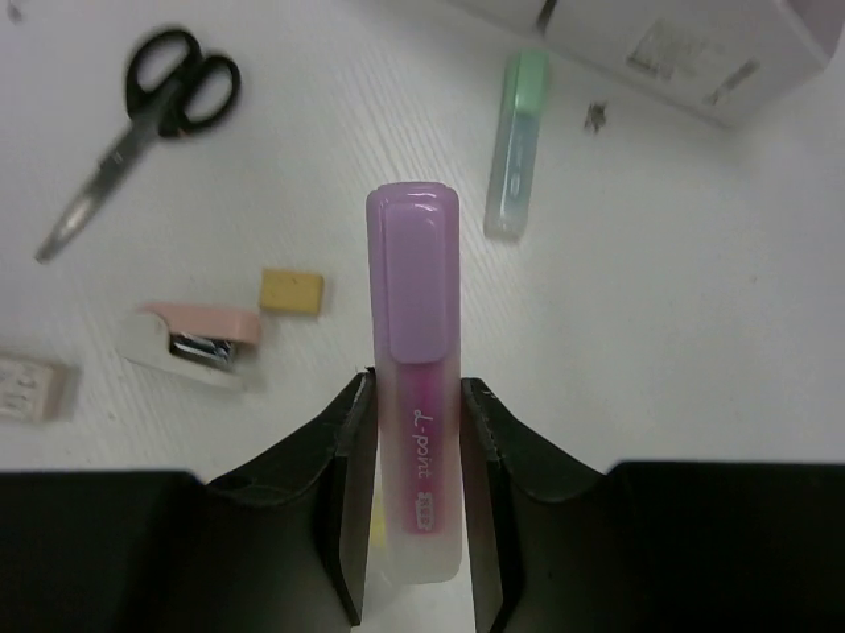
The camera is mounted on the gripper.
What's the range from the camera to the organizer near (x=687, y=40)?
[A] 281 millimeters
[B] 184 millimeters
A
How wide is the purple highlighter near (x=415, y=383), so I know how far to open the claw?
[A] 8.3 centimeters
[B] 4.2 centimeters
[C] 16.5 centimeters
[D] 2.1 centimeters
D
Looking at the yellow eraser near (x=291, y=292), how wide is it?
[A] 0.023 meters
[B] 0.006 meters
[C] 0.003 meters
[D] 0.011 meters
A
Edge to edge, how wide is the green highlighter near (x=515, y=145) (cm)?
2.5 centimeters
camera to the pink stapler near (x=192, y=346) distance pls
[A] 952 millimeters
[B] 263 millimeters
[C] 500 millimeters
B
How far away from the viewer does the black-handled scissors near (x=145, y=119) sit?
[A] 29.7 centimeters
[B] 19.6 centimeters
A
